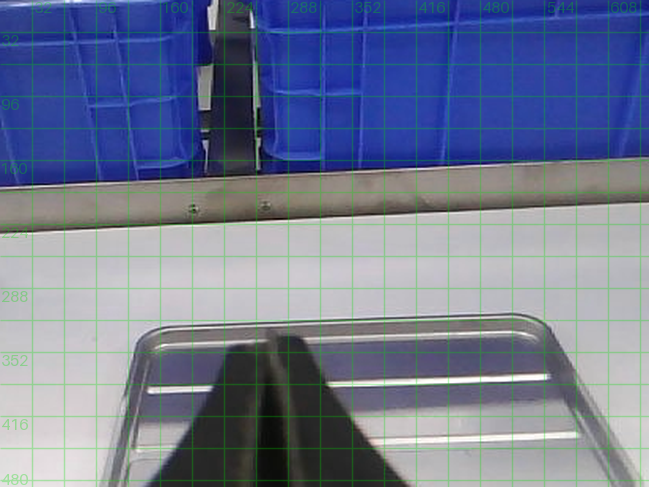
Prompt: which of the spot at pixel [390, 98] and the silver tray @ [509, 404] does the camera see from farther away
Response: The spot at pixel [390, 98] lies farther out.

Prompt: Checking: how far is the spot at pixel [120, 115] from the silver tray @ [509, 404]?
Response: Estimated: 33.7cm.

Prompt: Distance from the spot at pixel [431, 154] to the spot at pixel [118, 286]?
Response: roughly 26.1cm

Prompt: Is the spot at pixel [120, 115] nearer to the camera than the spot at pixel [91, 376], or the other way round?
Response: That's the spot at pixel [91, 376].

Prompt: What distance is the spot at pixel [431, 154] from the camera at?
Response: I'd estimate 61.1cm.

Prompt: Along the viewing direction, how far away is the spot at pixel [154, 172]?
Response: Close to 59.4cm.

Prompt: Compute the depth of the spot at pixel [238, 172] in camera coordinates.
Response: Estimated at 59.9cm.

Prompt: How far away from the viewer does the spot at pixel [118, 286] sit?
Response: It's 51.7cm away.

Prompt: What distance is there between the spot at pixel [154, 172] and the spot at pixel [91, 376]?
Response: Estimated: 20.6cm.

